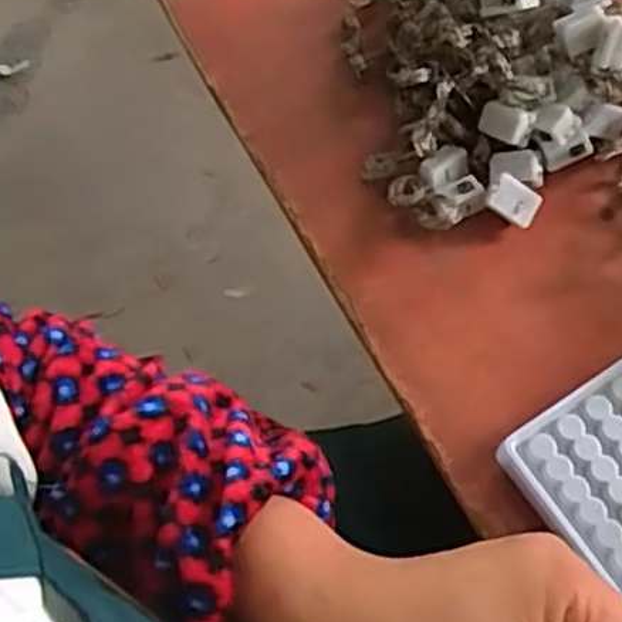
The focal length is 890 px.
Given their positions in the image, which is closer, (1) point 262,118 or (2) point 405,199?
(2) point 405,199

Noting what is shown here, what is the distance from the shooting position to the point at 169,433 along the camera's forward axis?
0.350 meters

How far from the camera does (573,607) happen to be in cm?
28.5

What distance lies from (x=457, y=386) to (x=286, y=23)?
263 millimetres

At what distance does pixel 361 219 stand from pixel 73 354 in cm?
17.0

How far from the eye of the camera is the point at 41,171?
1181mm

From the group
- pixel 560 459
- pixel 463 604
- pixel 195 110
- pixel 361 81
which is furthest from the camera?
pixel 195 110

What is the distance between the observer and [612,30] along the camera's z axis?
436 millimetres

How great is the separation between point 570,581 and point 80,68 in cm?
111.8

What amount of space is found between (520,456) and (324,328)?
638mm

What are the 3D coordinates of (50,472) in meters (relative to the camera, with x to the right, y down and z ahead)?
(-0.097, 0.061, 0.360)

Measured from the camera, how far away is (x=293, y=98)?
1.731ft

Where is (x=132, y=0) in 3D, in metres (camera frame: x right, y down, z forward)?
(-0.241, -0.429, 1.254)

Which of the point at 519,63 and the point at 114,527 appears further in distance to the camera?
the point at 519,63

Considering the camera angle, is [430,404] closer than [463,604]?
No

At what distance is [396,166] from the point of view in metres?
0.476

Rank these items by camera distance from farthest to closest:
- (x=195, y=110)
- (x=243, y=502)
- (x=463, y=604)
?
1. (x=195, y=110)
2. (x=243, y=502)
3. (x=463, y=604)

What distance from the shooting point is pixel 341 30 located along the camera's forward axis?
1.743 ft

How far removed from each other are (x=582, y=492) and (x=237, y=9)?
1.191ft

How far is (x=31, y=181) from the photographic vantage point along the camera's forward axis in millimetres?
1178

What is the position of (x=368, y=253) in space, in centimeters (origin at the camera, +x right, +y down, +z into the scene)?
(3.2, -3.1, 47.0)

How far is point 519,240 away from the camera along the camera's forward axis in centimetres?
46.1

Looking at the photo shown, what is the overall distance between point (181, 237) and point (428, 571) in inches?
33.84
